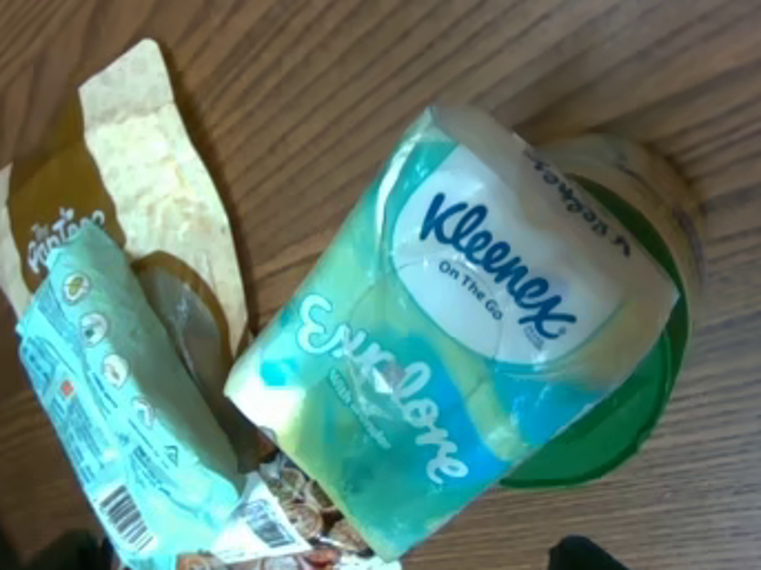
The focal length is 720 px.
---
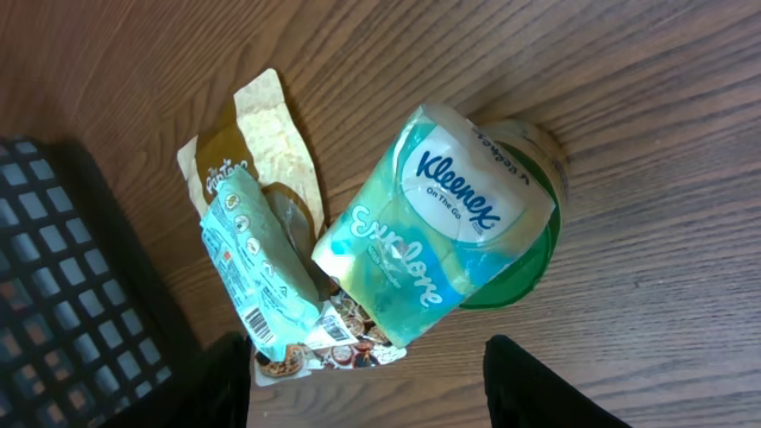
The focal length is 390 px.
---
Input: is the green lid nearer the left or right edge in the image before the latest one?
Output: Right.
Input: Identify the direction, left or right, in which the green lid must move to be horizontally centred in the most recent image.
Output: Left.
